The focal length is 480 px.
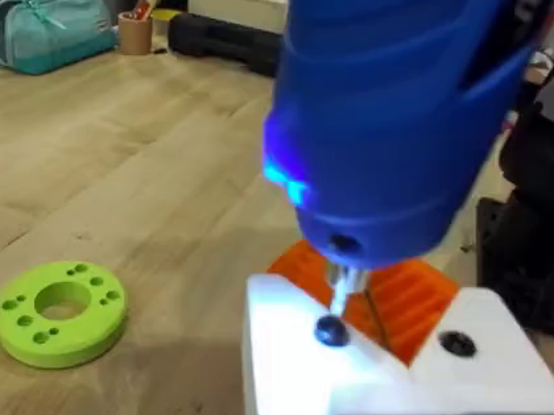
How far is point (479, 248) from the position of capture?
52.0 centimetres

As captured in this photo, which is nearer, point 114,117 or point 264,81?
point 114,117

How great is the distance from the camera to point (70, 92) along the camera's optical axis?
2.169 feet

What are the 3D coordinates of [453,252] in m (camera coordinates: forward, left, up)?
(0.517, -0.180, -0.046)

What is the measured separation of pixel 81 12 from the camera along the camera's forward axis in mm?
754

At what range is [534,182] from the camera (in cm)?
43.6

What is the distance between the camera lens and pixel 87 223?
0.44 metres

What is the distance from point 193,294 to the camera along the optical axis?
390 millimetres

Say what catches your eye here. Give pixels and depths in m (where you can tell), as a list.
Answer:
- screwdriver (387,103)
- teal pouch (52,30): 0.687 m
- lime green ring (61,315)
- dark screw (331,330)

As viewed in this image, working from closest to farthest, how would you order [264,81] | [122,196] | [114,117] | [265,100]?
[122,196]
[114,117]
[265,100]
[264,81]

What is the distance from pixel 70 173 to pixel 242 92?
1.171 feet

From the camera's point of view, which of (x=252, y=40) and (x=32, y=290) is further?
(x=252, y=40)

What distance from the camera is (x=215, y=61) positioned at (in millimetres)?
883

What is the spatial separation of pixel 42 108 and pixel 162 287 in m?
0.36

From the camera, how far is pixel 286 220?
50.3cm

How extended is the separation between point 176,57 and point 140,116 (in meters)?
0.27

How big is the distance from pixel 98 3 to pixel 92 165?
0.42 meters

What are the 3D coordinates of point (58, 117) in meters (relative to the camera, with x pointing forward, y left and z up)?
(0.593, 0.280, 0.115)
